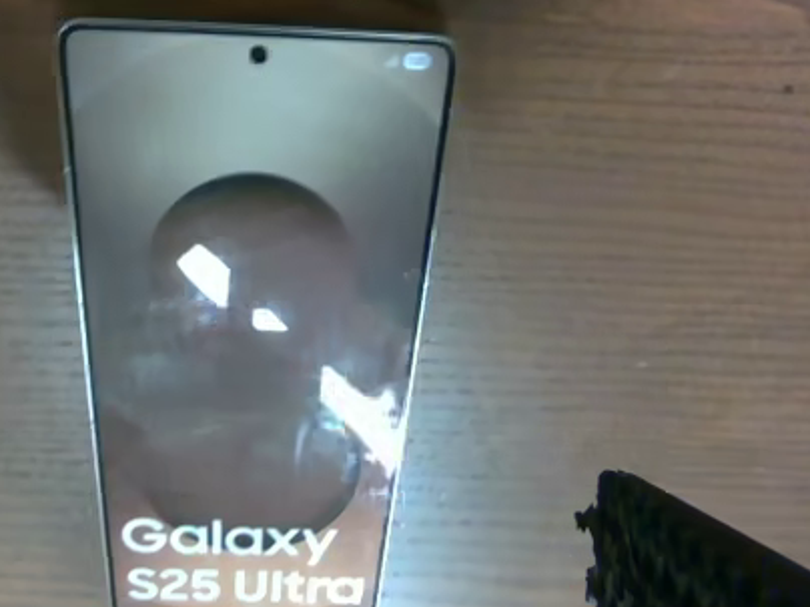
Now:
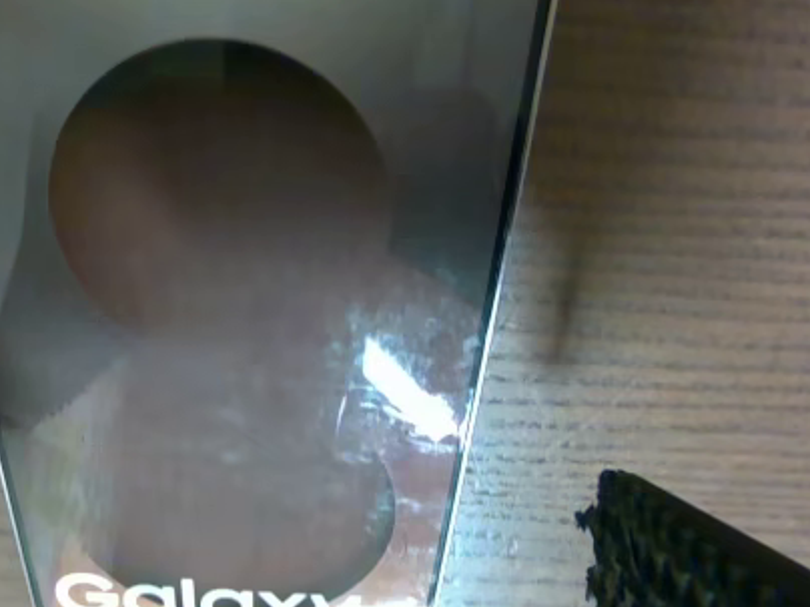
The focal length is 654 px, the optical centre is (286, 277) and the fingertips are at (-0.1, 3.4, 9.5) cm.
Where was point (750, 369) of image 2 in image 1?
[587, 368]
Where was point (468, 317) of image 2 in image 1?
[403, 332]
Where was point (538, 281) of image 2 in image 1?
[446, 312]
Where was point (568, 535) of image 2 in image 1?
[479, 487]
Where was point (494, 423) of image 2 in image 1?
[424, 406]
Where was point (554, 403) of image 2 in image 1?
[462, 392]
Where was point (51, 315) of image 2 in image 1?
[138, 335]
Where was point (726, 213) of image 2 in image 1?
[561, 267]
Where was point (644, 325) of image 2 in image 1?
[517, 340]
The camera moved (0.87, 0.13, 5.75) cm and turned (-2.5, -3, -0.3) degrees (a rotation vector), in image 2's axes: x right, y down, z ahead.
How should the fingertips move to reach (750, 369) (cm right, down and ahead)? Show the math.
Same point in image 1: (587, 368)
Lens distortion: small
Corrected for the turn = (587, 368) rotated by (2.5, 3, 0.3) degrees = (627, 343)
Shift in x = 627 − 750 = -123 px
Pixels from centre = 627 − 286 = 341 px
Depth = (focal length × move right − pixels from centre × move ahead) / shift = (654 × 0.87 − 341 × 5.75) / (-123) = (568.98 − 1960.75) / (-123) = -1391.77 / (-123) = 11.3 cm
Right of the camera = (x − centre x) × depth / focal length = (750 − 286) × 11.3 / 654 = 8.0 cm
Down from the camera = (y − centre y) × depth / focal length = (369 − 277) × 11.3 / 654 = 1.6 cm
Offset = (right, down, depth) − fingertips = (8.0, 1.6, 11.3) − (-0.1, 3.4, 9.5) = (8.1, -1.8, 1.8) cm
Between the fingers? no
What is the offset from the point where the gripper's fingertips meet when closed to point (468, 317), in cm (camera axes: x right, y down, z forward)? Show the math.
Same point in image 1: (403, 332)
Lens distortion: small
Corrected for the turn = (403, 332) rotated by (2.5, 3, 0.3) degrees = (438, 304)
Shift in x = 438 − 468 = -30 px
Pixels from centre = 438 − 286 = 152 px
Depth = (focal length × move right − pixels from centre × move ahead) / shift = (654 × 0.87 − 152 × 5.75) / (-30) = (568.98 − 874) / (-30) = -305.02 / (-30) = 10.2 cm
Right of the camera = (x − centre x) × depth / focal length = (468 − 286) × 10.2 / 654 = 2.8 cm
Down from the camera = (y − centre y) × depth / focal length = (317 − 277) × 10.2 / 654 = 0.6 cm
Offset = (right, down, depth) − fingertips = (2.8, 0.6, 10.2) − (-0.1, 3.4, 9.5) = (2.9, -2.8, 0.7) cm
Between the fingers? no
